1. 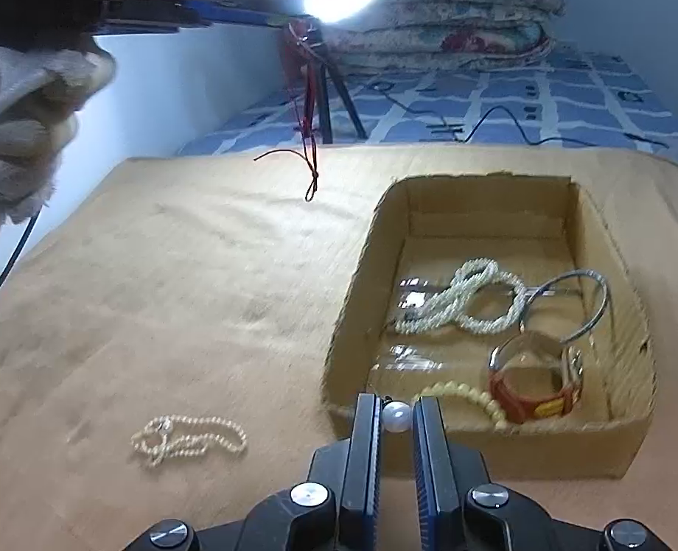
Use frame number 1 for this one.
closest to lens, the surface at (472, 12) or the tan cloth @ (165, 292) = the tan cloth @ (165, 292)
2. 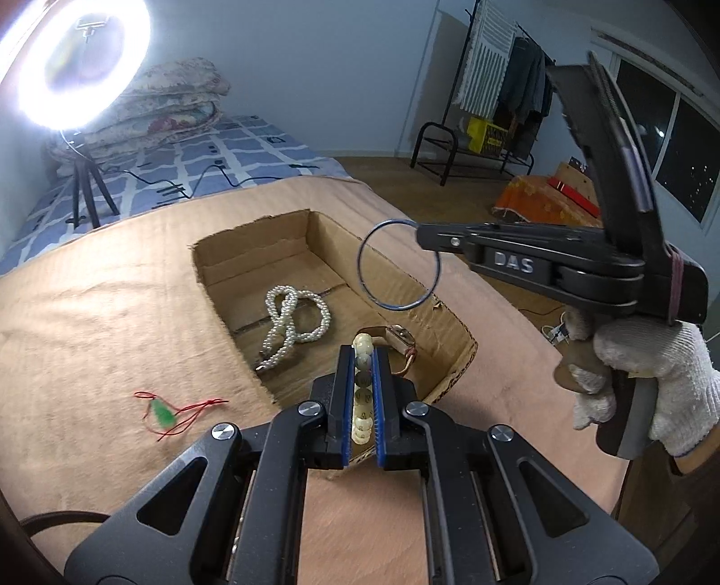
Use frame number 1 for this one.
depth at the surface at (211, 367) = 34 centimeters
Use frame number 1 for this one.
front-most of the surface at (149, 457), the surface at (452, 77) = the surface at (149, 457)
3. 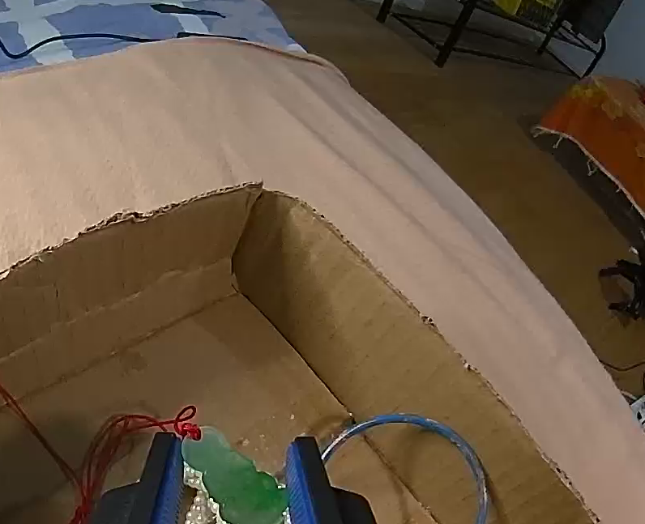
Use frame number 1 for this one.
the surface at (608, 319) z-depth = 26 centimeters
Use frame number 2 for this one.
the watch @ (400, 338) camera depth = 25 centimeters
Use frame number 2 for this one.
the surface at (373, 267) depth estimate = 31 centimeters
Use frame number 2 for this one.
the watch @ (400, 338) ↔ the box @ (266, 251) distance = 19 centimeters
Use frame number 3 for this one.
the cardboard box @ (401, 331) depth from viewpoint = 18 centimeters
